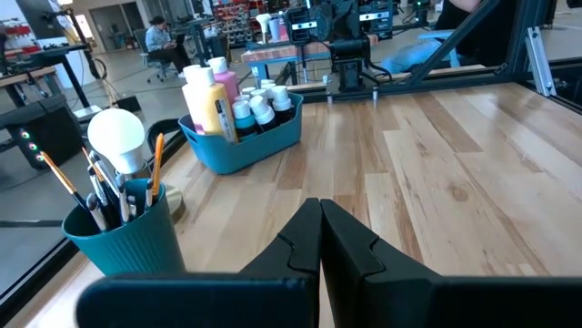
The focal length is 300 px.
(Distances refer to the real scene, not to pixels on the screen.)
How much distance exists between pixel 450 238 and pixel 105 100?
14.973 ft

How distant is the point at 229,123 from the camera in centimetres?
45.7

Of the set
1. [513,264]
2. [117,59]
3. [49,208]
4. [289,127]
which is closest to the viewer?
[513,264]

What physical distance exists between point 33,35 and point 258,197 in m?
4.018

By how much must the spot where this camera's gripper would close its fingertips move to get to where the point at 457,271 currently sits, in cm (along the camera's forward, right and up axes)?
(15.7, 14.1, -7.6)

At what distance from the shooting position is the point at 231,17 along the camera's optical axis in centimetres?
469.9

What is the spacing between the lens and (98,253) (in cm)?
22.2

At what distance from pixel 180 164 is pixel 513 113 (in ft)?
2.004

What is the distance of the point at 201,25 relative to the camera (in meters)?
4.521

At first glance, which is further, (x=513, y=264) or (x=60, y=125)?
(x=60, y=125)

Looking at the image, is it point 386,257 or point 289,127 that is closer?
point 386,257

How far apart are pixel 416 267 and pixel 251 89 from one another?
0.508m

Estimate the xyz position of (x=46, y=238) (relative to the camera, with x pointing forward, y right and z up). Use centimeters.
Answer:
(186.8, -157.7, -46.1)

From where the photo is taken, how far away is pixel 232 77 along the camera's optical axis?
1.628ft

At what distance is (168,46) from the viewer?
14.649 feet

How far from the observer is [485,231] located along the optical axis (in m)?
0.301

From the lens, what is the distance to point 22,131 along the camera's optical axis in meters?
2.727

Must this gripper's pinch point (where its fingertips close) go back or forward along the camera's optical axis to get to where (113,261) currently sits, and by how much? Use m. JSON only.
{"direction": "forward", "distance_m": 0.120}

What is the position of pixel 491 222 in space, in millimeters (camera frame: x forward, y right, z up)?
(311, 212, -60)

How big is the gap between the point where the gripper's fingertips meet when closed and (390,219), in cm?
25.6

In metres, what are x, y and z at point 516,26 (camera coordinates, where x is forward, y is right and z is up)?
(0.615, 0.472, 0.294)

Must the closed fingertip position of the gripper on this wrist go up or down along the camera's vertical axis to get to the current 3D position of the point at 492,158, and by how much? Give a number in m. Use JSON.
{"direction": "up", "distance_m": 0.031}

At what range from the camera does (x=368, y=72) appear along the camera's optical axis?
73.4 centimetres

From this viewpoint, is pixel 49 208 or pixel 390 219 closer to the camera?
pixel 390 219

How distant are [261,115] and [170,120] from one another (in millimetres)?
273

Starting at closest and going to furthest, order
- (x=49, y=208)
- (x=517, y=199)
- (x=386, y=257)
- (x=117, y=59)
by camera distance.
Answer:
(x=386, y=257) → (x=517, y=199) → (x=49, y=208) → (x=117, y=59)

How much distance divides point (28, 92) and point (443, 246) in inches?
167.65
